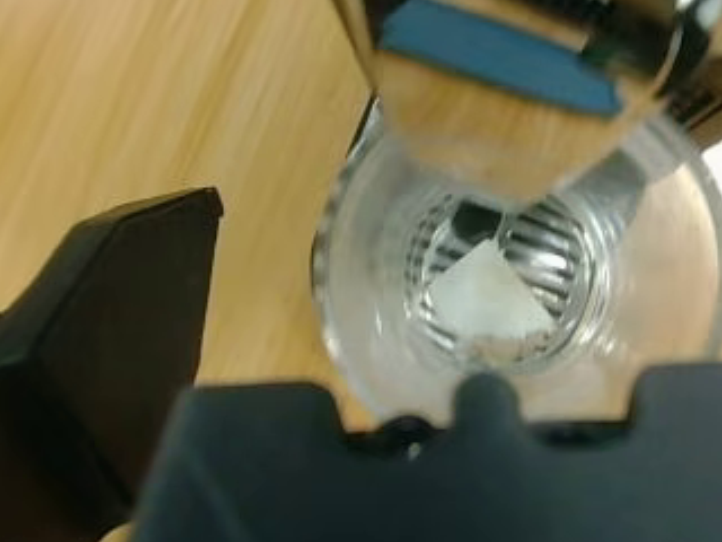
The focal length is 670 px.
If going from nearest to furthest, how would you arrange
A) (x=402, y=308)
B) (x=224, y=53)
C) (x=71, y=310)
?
1. (x=71, y=310)
2. (x=402, y=308)
3. (x=224, y=53)

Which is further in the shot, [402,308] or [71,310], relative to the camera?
[402,308]

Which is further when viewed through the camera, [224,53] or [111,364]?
[224,53]

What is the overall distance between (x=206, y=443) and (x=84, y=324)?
0.039 m

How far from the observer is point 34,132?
0.237m

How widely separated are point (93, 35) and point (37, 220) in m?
0.064

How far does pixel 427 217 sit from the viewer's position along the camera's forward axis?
190mm

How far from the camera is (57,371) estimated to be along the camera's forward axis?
0.083 m

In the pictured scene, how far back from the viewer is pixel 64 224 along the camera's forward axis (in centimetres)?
23.4

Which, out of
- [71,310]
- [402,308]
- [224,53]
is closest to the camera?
[71,310]

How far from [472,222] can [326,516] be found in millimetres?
148

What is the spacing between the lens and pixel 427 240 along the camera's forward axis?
0.191m

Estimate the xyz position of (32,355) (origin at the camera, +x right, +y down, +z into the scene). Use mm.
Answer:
(-35, 9, 80)

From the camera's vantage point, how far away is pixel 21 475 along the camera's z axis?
0.274 ft

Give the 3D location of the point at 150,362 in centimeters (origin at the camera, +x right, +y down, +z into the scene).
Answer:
(-3.0, 1.3, 10.3)

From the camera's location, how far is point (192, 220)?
0.381 feet

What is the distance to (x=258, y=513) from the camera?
0.051 meters

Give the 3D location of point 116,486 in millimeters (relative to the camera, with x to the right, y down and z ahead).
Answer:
(-31, 27, 93)

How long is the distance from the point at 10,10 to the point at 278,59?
9.0cm

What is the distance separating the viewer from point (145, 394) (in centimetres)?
10.0

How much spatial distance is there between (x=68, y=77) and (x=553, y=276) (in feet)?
0.562

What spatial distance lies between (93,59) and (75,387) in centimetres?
18.0
